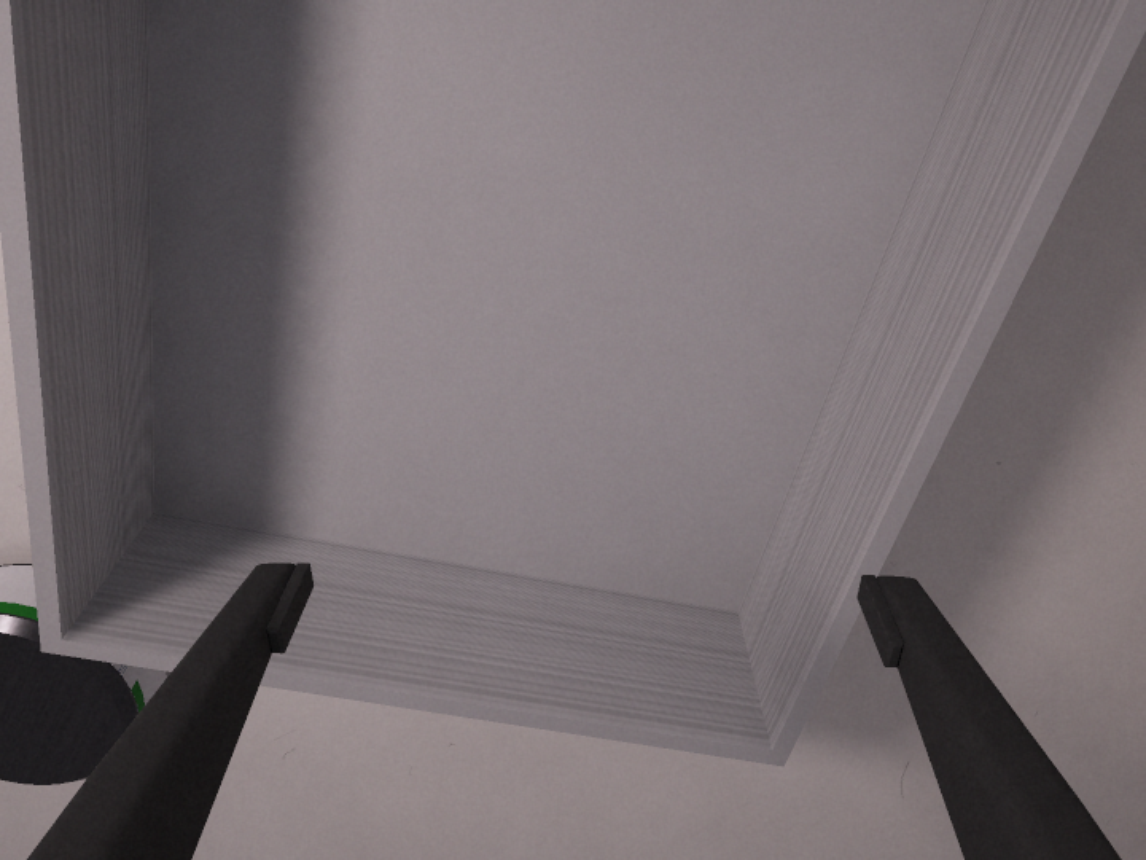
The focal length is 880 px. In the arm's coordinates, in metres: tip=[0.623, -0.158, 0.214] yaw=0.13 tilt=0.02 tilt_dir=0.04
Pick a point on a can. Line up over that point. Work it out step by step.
Can: at (58, 696)
Where the gripper would land: (577, 264)
Offset right in the picture ≈ -0.182 m
Offset up in the picture ≈ -0.150 m
Picture right, in the arm's axes = (cos(yaw), sin(yaw)) = (cos(0.13), sin(0.13)) = (0.992, 0.130)
Picture up, in the arm's axes = (-sin(yaw), cos(yaw)) = (-0.130, 0.992)
Move = offset right × picture right + offset up × picture up = -0.182 × (0.992, 0.130) + (-0.150) × (-0.130, 0.992) = (-0.161, -0.172) m
Target = tip + move = (0.623, -0.158) + (-0.161, -0.172) = (0.462, -0.330) m
Length of the move = √((-0.161)² + (-0.172)²) = 0.236 m
Lined up already (within 0.02 m)? 0.236 ≥ 0.02, so no
